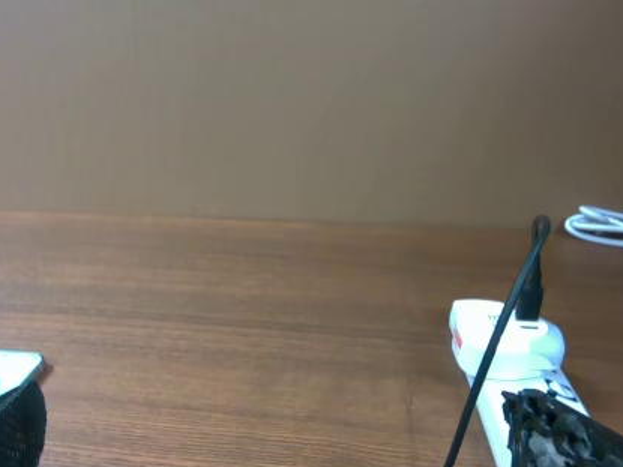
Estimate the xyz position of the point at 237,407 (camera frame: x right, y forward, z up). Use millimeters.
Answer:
(-53, 344, -124)

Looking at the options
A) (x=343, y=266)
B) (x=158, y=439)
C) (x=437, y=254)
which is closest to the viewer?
(x=158, y=439)

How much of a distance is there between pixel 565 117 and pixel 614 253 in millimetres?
170

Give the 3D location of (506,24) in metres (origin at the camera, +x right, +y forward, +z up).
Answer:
(0.212, 0.543, 0.228)

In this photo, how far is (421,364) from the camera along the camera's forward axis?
398mm

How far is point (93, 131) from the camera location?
0.597 m

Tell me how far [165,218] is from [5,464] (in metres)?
0.581

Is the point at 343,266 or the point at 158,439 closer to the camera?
the point at 158,439

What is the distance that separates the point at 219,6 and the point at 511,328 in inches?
17.35

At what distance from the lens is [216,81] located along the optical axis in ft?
1.872

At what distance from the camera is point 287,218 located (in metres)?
0.645

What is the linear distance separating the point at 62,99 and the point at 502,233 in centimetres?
57.5

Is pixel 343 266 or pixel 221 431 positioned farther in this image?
pixel 343 266

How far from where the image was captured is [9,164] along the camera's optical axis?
618 mm

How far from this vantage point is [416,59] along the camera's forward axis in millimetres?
558

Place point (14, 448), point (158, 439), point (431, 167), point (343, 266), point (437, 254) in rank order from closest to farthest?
point (14, 448), point (158, 439), point (343, 266), point (437, 254), point (431, 167)

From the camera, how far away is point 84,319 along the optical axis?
0.430 meters

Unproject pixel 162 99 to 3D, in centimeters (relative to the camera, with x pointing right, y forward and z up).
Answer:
(-18.1, 58.0, 16.2)

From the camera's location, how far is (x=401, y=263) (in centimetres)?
55.0

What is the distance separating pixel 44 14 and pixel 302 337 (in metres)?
0.470

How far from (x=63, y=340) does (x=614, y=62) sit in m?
0.635

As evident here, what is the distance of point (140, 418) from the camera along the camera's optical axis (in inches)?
12.99

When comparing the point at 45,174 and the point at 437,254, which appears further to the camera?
the point at 45,174
